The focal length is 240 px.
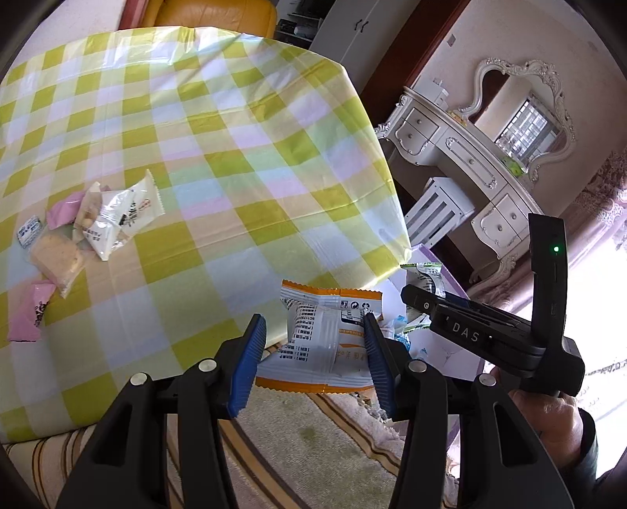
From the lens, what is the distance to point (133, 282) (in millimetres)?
160

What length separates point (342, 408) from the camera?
149mm

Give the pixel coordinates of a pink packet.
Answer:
(28,317)

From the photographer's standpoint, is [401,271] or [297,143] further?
[401,271]

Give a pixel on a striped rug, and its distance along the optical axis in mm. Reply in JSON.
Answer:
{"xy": [313, 450], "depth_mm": 109}

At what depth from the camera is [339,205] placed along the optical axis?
1.088ft

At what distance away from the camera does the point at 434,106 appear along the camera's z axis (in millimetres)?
1020

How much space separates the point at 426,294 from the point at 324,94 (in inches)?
13.54

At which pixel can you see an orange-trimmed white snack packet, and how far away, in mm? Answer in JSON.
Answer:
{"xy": [327, 338], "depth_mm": 105}

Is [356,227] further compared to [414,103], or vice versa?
[414,103]

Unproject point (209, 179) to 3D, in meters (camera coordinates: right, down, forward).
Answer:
(-0.127, -0.098, 0.261)

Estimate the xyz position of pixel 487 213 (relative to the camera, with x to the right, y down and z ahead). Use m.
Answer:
(0.928, -0.256, 1.036)

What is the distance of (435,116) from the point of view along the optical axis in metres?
1.054

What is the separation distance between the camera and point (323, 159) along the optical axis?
34.7 centimetres

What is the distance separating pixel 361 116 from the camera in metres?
0.322

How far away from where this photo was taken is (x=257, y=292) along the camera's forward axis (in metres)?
0.208

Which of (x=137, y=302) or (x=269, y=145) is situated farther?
(x=269, y=145)

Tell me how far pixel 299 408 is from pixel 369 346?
7.7cm

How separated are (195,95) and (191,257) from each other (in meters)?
0.344

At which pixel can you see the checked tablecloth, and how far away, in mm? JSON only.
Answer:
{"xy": [234, 156], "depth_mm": 303}

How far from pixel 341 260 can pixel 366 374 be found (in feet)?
0.591
